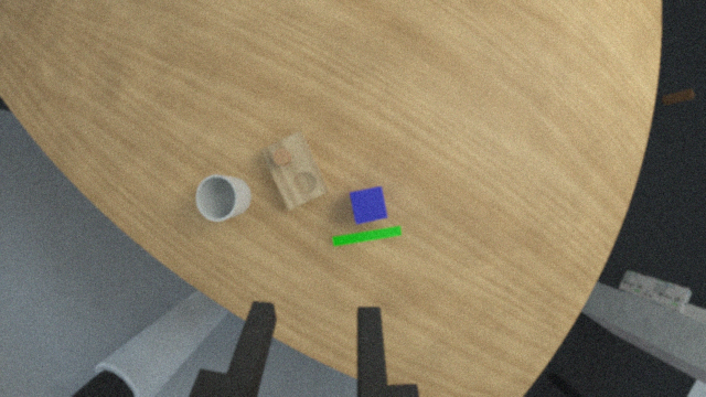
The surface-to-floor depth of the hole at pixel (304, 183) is 4mm.
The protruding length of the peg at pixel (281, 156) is 11mm.
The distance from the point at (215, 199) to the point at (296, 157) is 94mm.
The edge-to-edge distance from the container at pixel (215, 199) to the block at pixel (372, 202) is 98mm.
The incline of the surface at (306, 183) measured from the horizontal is 0 deg.
